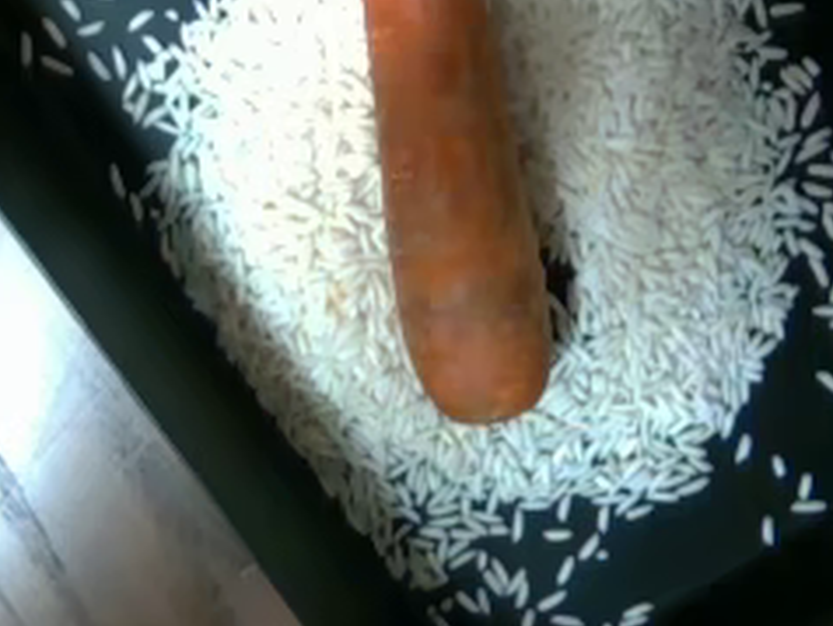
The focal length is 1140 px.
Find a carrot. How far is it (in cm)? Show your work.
Location: (460, 229)
Edge pixels: (371, 70), (495, 53)
Size in the image = √((495 - 371)² + (70 - 53)²) = 125 px
Actual size ≈ 2.3 cm
Distance = focal length · actual size / size in the image = 1140 · 2.3 / 125 = 21.0 cm
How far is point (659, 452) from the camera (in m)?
0.239
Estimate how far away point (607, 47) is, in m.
0.223
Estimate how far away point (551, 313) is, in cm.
23.4
